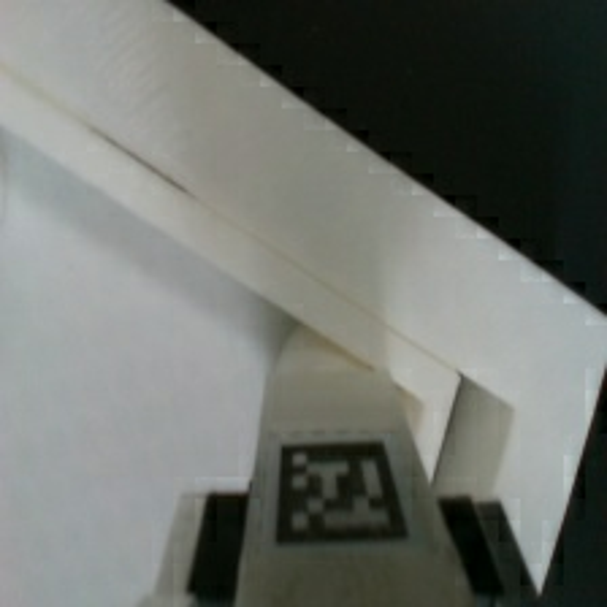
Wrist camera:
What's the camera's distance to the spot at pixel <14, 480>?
I'd estimate 13.4 cm.

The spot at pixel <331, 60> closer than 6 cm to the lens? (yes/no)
no

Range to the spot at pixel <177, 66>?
It's about 9.6 cm away.

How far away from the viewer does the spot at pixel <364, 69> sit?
Around 12.4 cm.

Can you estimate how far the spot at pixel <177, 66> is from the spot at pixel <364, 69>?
Approximately 5.4 cm.

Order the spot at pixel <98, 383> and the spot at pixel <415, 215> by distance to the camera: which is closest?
The spot at pixel <415, 215> is closer to the camera.

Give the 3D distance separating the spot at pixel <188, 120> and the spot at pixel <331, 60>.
Somewhere around 4.6 cm.

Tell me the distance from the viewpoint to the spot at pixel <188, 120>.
It's about 9.7 cm away.

